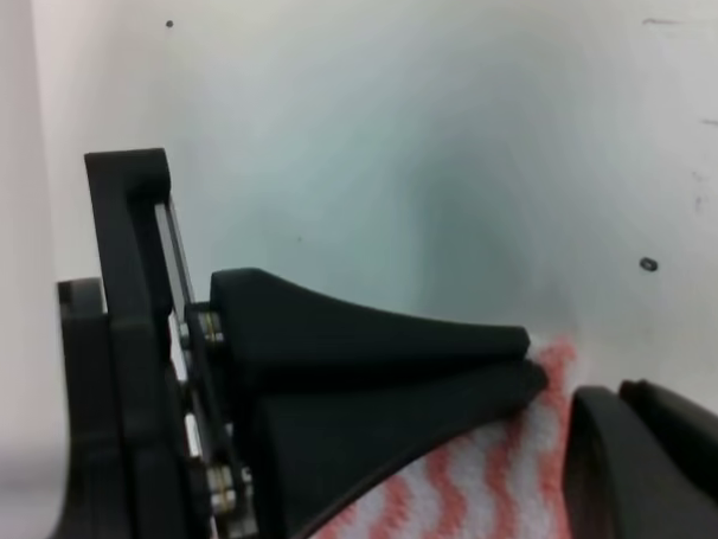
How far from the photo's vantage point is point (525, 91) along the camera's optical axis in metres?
0.179

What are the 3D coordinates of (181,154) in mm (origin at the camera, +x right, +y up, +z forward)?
(-55, 36, 224)

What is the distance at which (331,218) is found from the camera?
7.75 inches

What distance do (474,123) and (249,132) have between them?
0.069m

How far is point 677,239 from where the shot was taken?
0.156 meters

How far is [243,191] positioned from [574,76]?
9.5cm

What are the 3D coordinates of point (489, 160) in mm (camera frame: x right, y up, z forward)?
(32, 27, 179)

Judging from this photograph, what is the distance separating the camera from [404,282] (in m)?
0.185

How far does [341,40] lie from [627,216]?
94 millimetres

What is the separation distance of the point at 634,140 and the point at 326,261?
8.1 centimetres

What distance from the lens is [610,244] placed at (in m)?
0.162

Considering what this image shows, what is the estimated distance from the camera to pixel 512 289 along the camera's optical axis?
0.170 m

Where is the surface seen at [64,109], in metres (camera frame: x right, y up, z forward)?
(-0.102, 0.055, 0.251)

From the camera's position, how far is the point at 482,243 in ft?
0.579

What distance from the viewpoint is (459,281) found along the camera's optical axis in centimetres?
17.8

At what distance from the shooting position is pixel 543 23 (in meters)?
0.180

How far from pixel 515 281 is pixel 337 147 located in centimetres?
6.4

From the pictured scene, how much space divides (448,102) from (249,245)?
6.8 cm

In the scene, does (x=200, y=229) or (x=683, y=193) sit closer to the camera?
(x=683, y=193)
